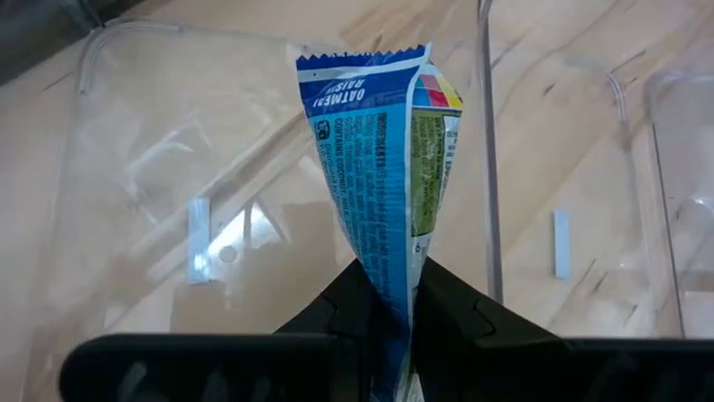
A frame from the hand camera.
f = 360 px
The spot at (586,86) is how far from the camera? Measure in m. I'd estimate 0.234m.
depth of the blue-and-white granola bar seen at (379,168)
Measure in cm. It's roughly 7.2cm from the lens.
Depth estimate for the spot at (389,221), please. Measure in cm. 7.4cm, roughly.
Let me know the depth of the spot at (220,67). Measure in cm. Maybe 18.2cm.
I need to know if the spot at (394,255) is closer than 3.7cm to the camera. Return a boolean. false
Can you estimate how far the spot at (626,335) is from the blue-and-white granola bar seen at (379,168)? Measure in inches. Looks like 8.5in.
